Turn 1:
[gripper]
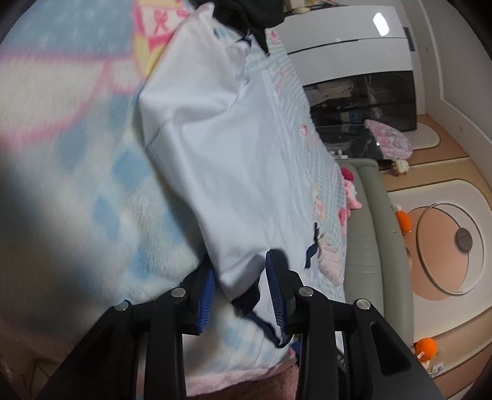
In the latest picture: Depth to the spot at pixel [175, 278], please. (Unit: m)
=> 0.084
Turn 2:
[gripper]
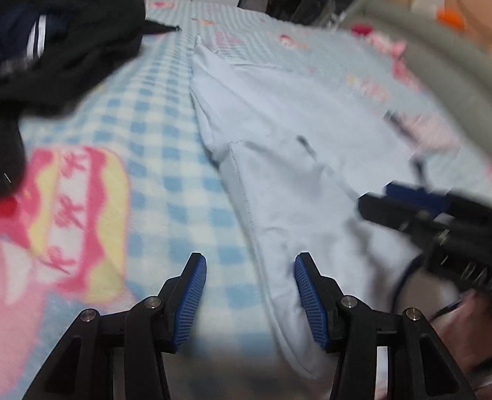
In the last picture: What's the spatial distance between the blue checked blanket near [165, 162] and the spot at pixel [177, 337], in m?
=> 0.125
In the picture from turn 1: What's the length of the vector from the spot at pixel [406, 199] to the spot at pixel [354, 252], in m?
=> 0.819
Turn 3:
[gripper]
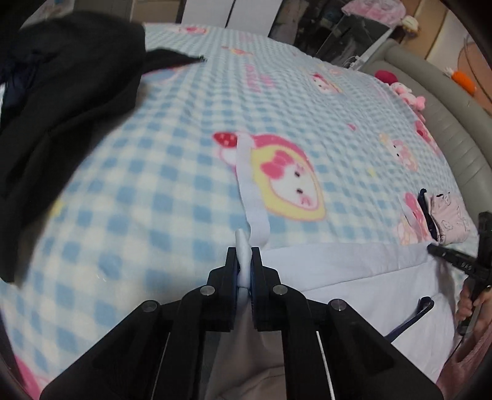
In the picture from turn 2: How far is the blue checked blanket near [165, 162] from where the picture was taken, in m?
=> 0.158
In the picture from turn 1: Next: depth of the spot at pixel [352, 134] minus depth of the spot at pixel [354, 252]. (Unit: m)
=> 1.039
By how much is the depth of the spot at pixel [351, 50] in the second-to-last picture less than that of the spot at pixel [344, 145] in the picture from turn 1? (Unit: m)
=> 1.366
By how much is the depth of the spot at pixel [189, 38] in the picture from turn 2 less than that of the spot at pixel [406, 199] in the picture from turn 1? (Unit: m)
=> 0.765
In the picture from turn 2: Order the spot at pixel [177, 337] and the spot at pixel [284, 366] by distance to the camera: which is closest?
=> spot at pixel [177, 337]
